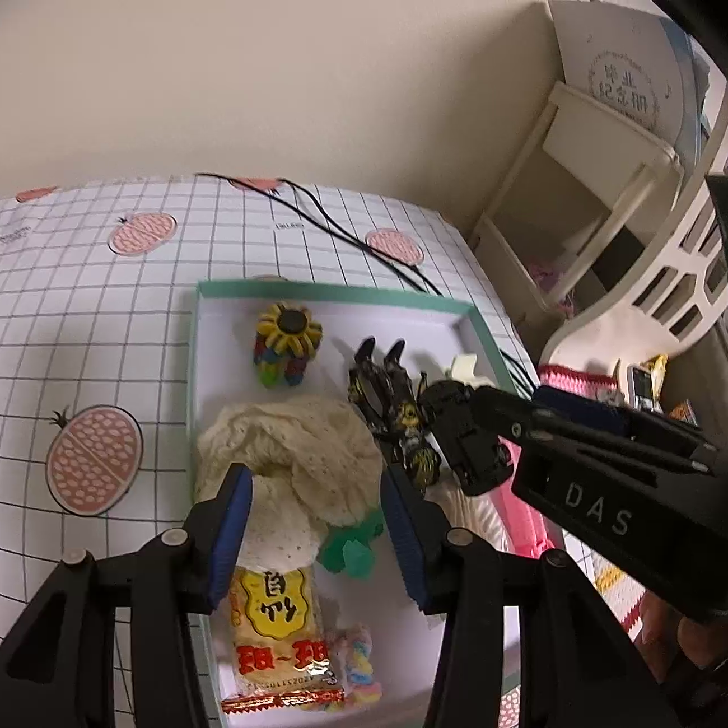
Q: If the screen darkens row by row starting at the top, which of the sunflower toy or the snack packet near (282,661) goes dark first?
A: the sunflower toy
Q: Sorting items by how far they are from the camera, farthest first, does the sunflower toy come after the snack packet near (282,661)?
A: no
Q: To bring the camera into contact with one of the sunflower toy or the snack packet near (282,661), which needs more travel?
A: the sunflower toy
